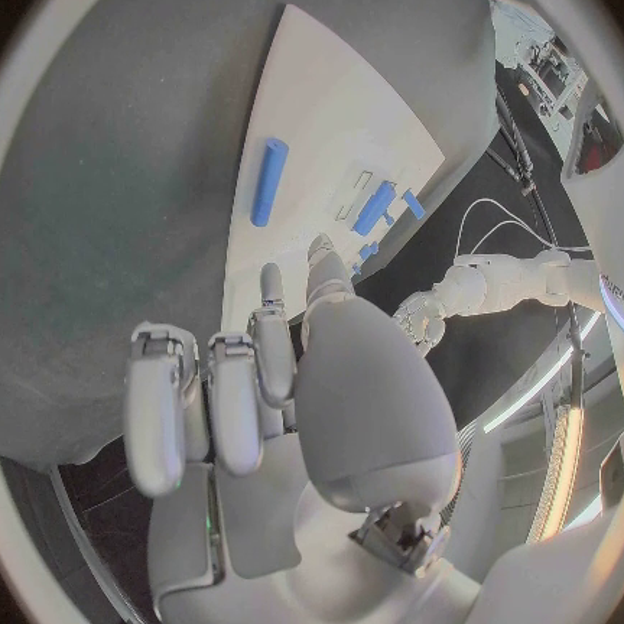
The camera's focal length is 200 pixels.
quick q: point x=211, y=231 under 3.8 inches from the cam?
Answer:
no
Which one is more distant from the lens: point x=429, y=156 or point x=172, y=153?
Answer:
point x=429, y=156
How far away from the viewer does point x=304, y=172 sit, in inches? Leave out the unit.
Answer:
5.5
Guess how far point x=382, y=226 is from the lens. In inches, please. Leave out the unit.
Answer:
13.7
